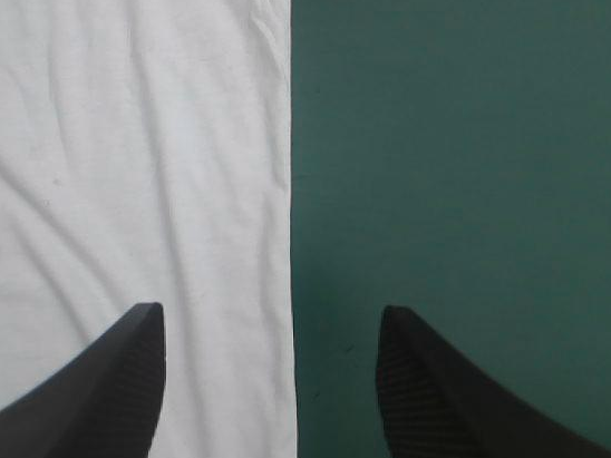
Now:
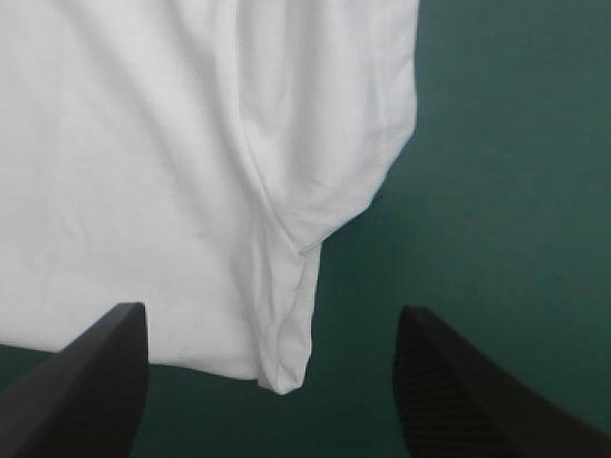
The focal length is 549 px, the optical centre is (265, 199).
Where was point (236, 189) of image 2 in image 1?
[236, 352]
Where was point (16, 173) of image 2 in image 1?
[56, 350]
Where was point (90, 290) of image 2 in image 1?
hidden
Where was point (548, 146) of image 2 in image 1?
[466, 307]
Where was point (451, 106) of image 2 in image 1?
[393, 280]
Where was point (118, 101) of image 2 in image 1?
[141, 288]
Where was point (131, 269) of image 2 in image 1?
hidden
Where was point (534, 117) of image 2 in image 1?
[453, 286]
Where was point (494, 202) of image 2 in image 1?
hidden
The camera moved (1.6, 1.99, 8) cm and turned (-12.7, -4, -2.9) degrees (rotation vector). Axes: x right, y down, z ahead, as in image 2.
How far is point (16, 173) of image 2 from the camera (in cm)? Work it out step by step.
Same point in image 1: (56, 350)
Lens distortion: small
Corrected for the turn = (56, 350) rotated by (12.7, 4, 2.9) degrees = (101, 214)
Disparity in x = 101 - 16 = 85 px
Pixels from centre = 101 - 265 = -164 px
Depth = (focal length × move right - pixels from centre × move ahead) / disparity = (549 × 1.6 - (-164) × 8) / 85 = (878.4 - (-1312)) / 85 = 2190.4 / 85 = 25.8 cm
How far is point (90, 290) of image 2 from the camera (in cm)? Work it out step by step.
Same point in image 1: hidden, so can't triangulate
Estimated depth ≈ 25.9 cm
